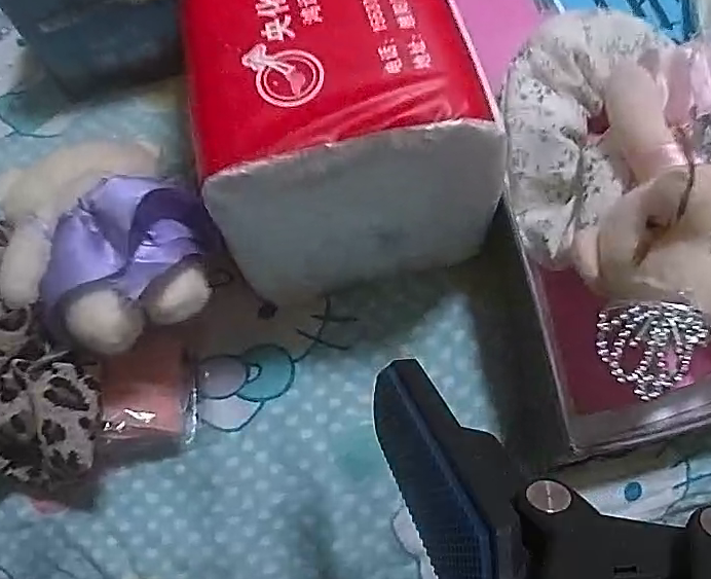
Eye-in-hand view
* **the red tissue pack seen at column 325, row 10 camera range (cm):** 14.6
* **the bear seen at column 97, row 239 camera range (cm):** 15.7
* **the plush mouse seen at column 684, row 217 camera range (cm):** 14.2
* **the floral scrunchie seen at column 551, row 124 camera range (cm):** 19.1
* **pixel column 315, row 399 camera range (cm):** 20.0
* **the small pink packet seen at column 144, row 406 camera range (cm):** 18.0
